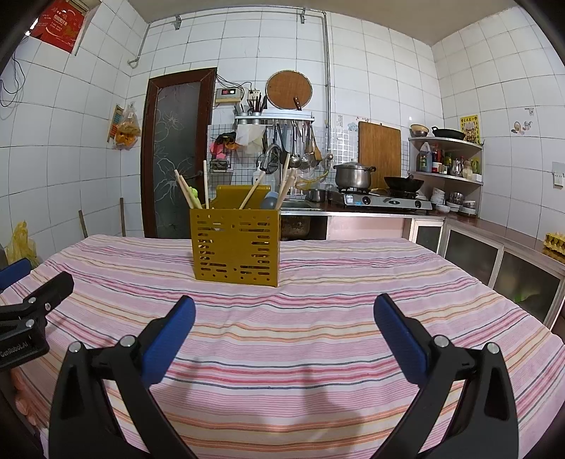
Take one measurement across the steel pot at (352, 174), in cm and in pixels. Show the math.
True span ≈ 16.8 cm
Edge pixels: (354, 161), (354, 188)
Apparent span = 188 − 161 = 27 px
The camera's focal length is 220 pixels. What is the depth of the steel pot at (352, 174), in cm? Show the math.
Depth = focal length × true span ÷ apparent span = 220 × 16.8 ÷ 27 = 136.9 cm
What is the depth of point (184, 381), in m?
0.154
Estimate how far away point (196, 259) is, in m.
0.362
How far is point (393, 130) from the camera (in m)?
1.604
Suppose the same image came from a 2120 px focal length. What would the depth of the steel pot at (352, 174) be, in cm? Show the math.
Depth = focal length × true span ÷ apparent span = 2120 × 16.8 ÷ 27 = 1319.1 cm
